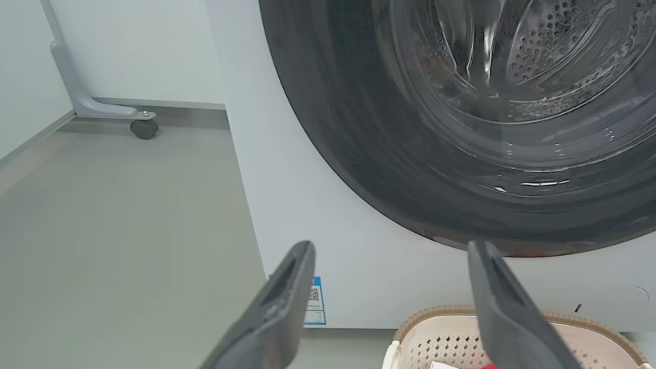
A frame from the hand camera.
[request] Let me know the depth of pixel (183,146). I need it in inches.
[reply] 44.4 in
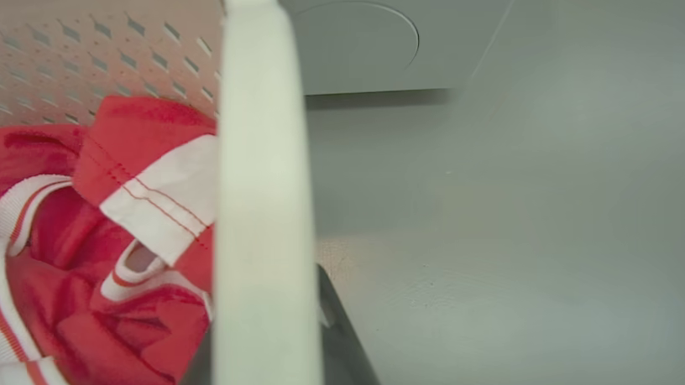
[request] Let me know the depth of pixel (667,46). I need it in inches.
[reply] 11.5 in
